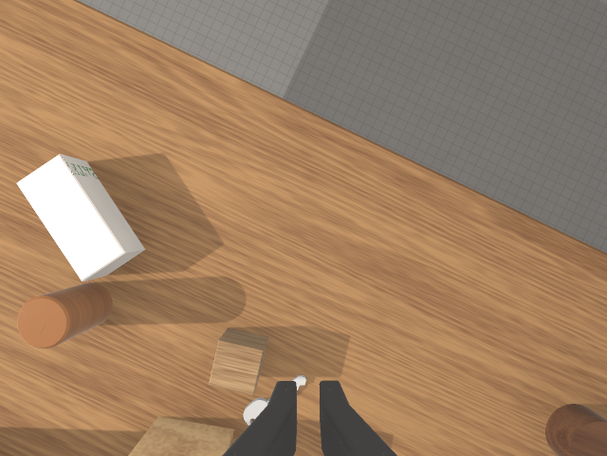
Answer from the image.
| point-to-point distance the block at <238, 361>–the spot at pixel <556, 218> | 1052 mm. |
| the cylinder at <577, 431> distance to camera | 231 mm. |
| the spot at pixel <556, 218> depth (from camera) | 994 mm. |
